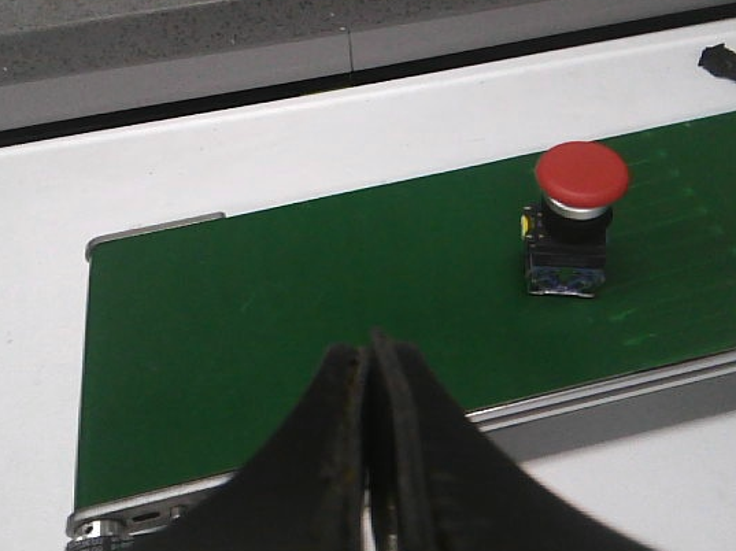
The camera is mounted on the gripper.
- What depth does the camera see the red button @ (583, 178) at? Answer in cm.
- Roughly 28.6 cm.
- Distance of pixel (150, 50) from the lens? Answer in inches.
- Roughly 19.5 in.
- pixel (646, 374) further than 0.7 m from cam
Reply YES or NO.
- NO.
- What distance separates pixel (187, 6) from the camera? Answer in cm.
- Roughly 47.1 cm.
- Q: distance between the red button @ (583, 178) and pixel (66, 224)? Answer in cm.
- Roughly 36.5 cm.
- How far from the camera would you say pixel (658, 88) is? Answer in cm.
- Roughly 52.5 cm.
